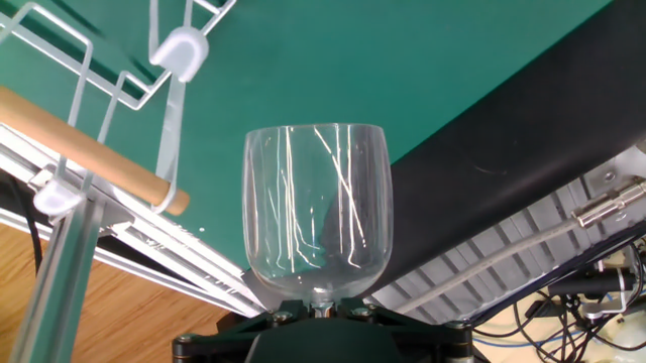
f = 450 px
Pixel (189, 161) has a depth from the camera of 0.451 m.
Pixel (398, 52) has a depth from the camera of 0.413 m.
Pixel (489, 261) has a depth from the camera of 0.578 m.
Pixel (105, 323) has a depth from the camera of 1.995 m.
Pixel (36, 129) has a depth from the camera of 0.194 m.
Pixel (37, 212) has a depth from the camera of 0.441 m.
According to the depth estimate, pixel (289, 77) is 0.409 m from the camera.
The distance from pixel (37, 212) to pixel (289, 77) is 0.276 m.
